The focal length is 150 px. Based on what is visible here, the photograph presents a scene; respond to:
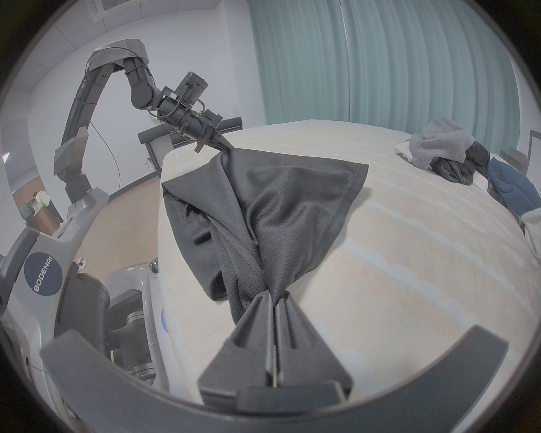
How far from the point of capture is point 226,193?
6.03 inches

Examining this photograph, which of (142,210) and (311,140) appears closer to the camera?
(311,140)

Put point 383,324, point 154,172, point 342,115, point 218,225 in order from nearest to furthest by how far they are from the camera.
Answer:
1. point 383,324
2. point 218,225
3. point 342,115
4. point 154,172

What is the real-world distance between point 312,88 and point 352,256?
2.049 metres

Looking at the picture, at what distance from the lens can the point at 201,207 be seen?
14.8 cm

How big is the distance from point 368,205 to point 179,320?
21.2 centimetres

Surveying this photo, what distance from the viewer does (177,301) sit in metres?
0.093

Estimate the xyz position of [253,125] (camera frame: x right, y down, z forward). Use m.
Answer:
(-0.295, -1.615, 2.306)

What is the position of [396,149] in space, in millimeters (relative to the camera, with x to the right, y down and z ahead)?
(336, -179, 293)

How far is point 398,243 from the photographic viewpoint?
0.104 meters

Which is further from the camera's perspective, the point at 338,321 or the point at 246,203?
the point at 246,203

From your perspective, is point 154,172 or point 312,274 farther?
point 154,172

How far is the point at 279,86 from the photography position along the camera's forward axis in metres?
1.689

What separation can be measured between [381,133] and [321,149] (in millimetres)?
579

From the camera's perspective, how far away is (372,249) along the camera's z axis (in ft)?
0.349

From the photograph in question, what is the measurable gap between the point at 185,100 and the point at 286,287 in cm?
37.2

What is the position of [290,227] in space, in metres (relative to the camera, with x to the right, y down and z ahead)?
(0.015, 0.008, 0.108)

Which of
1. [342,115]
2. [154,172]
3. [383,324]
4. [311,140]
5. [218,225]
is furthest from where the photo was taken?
[154,172]

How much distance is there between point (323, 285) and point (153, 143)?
2.707 meters

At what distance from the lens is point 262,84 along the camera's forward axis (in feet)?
6.262

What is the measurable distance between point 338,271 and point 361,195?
0.119 meters

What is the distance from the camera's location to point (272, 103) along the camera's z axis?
78.01 inches

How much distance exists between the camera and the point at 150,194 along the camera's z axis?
63.70 inches
